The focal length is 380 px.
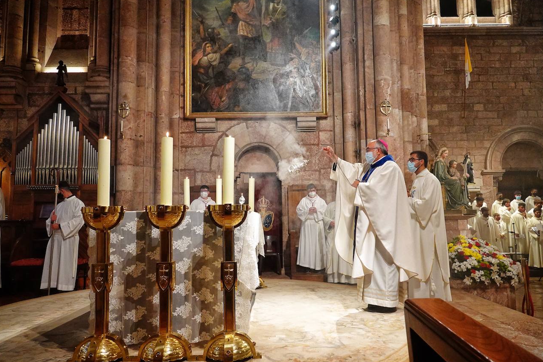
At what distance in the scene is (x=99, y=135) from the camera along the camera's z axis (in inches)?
322

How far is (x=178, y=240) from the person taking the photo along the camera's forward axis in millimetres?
2680

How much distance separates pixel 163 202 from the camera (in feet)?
7.23

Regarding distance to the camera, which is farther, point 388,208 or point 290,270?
point 290,270

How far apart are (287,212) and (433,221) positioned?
4301mm

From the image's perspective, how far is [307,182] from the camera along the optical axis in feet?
28.0

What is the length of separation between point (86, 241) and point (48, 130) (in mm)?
2551

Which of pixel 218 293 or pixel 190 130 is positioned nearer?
pixel 218 293

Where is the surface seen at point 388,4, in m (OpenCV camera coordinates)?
(2.45, -3.67, 7.85)

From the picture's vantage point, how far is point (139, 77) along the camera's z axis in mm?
7984

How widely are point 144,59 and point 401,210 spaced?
6465 millimetres

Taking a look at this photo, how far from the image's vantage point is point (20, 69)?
8890mm

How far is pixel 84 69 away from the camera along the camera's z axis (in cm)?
932

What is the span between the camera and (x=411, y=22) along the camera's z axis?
29.2ft

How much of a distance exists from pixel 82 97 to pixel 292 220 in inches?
227

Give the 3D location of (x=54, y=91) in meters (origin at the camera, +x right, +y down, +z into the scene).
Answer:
(-5.15, -2.11, 8.99)

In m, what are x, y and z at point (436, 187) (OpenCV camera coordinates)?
(1.90, 0.08, 4.30)

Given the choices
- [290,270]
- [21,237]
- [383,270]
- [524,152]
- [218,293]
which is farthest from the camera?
[524,152]

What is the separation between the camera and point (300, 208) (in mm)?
8093

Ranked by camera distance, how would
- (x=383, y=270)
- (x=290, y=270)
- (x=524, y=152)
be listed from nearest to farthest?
(x=383, y=270) < (x=290, y=270) < (x=524, y=152)

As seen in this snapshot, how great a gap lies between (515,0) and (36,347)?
17577 millimetres

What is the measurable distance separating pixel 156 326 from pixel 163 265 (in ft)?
2.48

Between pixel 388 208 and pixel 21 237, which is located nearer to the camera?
pixel 388 208
